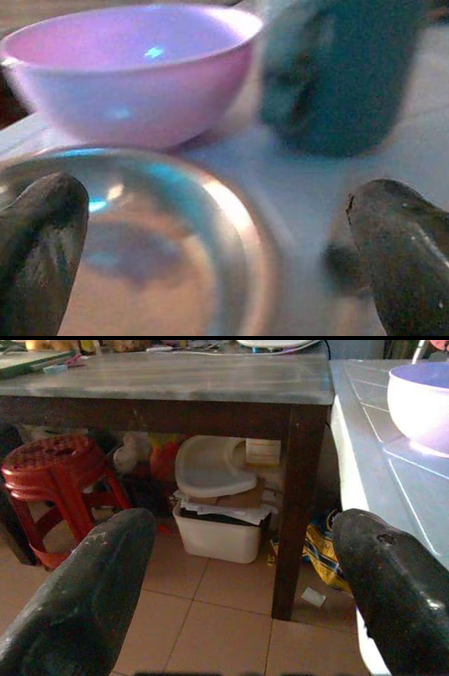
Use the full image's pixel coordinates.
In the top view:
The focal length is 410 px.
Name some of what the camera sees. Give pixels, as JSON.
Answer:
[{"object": "lilac bowl", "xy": [134, 66]}]

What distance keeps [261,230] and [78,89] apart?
0.327 ft

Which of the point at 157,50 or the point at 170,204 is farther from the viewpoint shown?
the point at 157,50

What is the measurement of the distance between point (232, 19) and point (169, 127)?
0.098 metres

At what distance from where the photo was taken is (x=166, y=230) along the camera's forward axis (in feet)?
0.503

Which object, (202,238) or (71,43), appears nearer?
(202,238)

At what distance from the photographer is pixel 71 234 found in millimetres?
82

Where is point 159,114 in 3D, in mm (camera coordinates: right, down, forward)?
(-29, -24, 182)

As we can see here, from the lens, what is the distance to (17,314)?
6.0 centimetres

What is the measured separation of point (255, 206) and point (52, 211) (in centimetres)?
12.0

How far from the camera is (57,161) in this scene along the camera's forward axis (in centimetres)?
16.8

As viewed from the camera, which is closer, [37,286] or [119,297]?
[37,286]

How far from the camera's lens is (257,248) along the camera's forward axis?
0.404 feet

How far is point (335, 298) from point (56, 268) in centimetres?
9.3

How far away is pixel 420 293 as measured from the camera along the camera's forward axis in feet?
0.239

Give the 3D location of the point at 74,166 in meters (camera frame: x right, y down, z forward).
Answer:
(-0.063, -0.001, 0.168)

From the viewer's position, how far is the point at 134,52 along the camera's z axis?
10.26 inches

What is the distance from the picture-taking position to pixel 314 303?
0.133 meters
